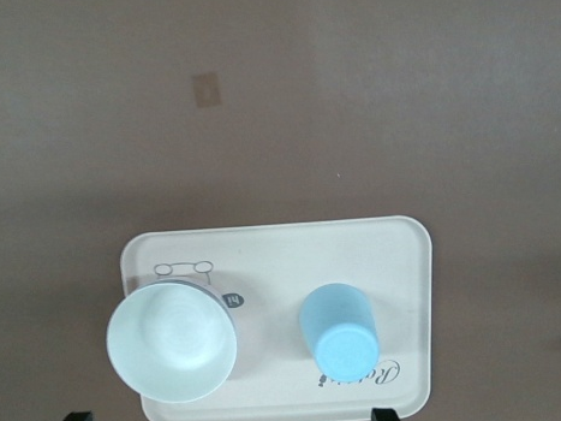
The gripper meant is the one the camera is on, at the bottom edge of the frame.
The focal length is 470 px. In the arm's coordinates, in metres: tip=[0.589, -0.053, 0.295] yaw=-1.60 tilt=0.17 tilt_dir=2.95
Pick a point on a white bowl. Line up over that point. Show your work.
White bowl: at (173, 342)
Where the gripper would land: (261, 228)
Offset right in the picture ≈ -0.091 m
Offset up in the picture ≈ -0.111 m
Picture right, in the arm's axes = (cos(yaw), sin(yaw)) = (cos(-1.60), sin(-1.60)) = (-0.029, -1.000)
Picture up, in the arm's axes = (-sin(yaw), cos(yaw)) = (1.000, -0.029)
Move = offset right × picture right + offset up × picture up = -0.091 × (-0.029, -1.000) + (-0.111) × (1.000, -0.029) = (-0.108, 0.094) m
New position = tip + move = (0.589, -0.053) + (-0.108, 0.094) = (0.481, 0.041) m
Distance to move = √((-0.108)² + 0.094²) = 0.143 m
Lined up to begin with (within 0.02 m)? 0.143 ≥ 0.02, so no
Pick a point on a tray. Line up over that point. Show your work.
Tray: at (273, 250)
Where the gripper would land: (261, 228)
Offset right in the picture ≈ 0.012 m
Offset up in the picture ≈ -0.023 m
Picture right, in the arm's axes = (cos(yaw), sin(yaw)) = (cos(-1.60), sin(-1.60)) = (-0.029, -1.000)
Picture up, in the arm's axes = (-sin(yaw), cos(yaw)) = (1.000, -0.029)
Move = offset right × picture right + offset up × picture up = 0.012 × (-0.029, -1.000) + (-0.023) × (1.000, -0.029) = (-0.023, -0.011) m
New position = tip + move = (0.589, -0.053) + (-0.023, -0.011) = (0.566, -0.064) m
Distance to move = √((-0.023)² + (-0.011)²) = 0.025 m
Lined up to begin with (within 0.02 m)? 0.025 ≥ 0.02, so no
